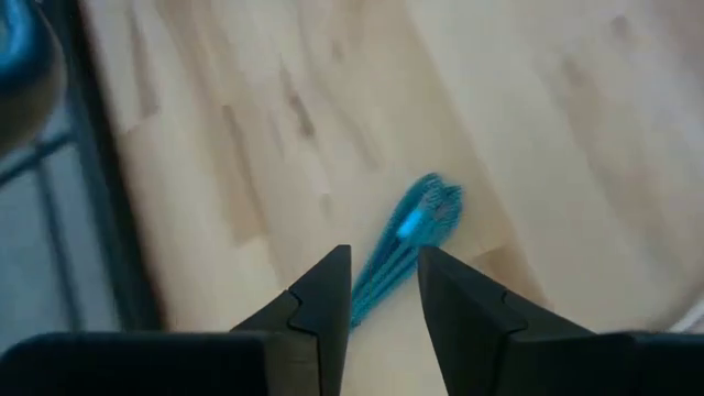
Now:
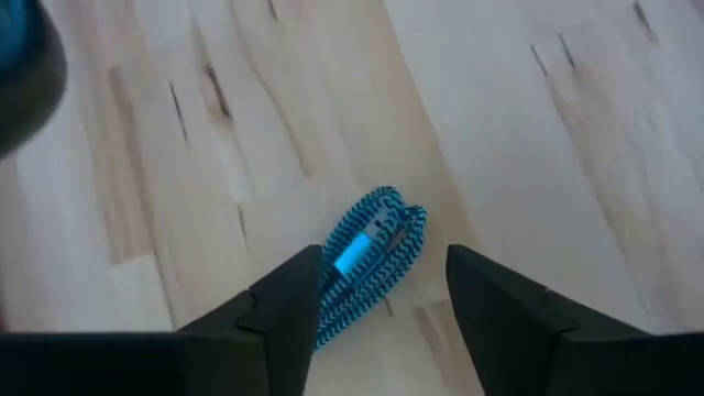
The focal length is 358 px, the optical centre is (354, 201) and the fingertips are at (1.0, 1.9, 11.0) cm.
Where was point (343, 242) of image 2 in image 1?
[403, 215]
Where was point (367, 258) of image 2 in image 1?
[421, 226]
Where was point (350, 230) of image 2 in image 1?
[407, 206]
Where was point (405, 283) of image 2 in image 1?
[453, 241]
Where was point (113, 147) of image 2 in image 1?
[229, 162]
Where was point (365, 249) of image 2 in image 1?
[419, 219]
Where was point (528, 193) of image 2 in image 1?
[542, 170]
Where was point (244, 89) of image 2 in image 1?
[321, 112]
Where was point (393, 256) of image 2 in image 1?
[441, 222]
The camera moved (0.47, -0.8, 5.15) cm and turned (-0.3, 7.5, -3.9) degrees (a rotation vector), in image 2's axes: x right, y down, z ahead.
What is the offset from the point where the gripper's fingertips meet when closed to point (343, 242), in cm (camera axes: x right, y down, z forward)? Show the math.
Match in image 1: (403, 215)
Lens distortion: small
Without the rotation = (403, 215) rotated by (0.3, -7.5, 3.9) degrees = (355, 215)
Shift in y = 215 − 242 = -27 px
Pixels from centre = 215 − 201 = 14 px
Depth = (focal length × move down − pixels from centre × move ahead) ÷ shift = (358 × (-0.8) − 14 × 5.15) ÷ (-27) = (-286.4 − 72.1) ÷ (-27) = -358.5 ÷ (-27) = 13.3 cm
Right of the camera = (x − centre x) × depth ÷ focal length = (343 − 354) × 13.3 ÷ 358 = -0.4 cm
Down from the camera = (y − centre y) × depth ÷ focal length = (242 − 201) × 13.3 ÷ 358 = 1.5 cm
Offset = (right, down, depth) − fingertips = (-0.4, 1.5, 13.3) − (1.0, 1.9, 11.0) = (-1.4, -0.4, 2.3) cm
If I closed now, would that point be between the fingertips? no
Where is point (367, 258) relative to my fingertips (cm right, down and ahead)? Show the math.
Match in image 1: (421, 226)
Lens distortion: small
Without the rotation = (421, 226) rotated by (0.3, -7.5, 3.9) degrees = (372, 227)
Shift in y = 227 − 258 = -31 px
Pixels from centre = 227 − 201 = 26 px
Depth = (focal length × move down − pixels from centre × move ahead) ÷ shift = (358 × (-0.8) − 26 × 5.15) ÷ (-31) = (-286.4 − 133.9) ÷ (-31) = -420.3 ÷ (-31) = 13.6 cm
Right of the camera = (x − centre x) × depth ÷ focal length = (367 − 354) × 13.6 ÷ 358 = 0.5 cm
Down from the camera = (y − centre y) × depth ÷ focal length = (258 − 201) × 13.6 ÷ 358 = 2.2 cm
Offset = (right, down, depth) − fingertips = (0.5, 2.2, 13.6) − (1.0, 1.9, 11.0) = (-0.5, 0.3, 2.6) cm
If I closed now, would that point be between the fingertips? no
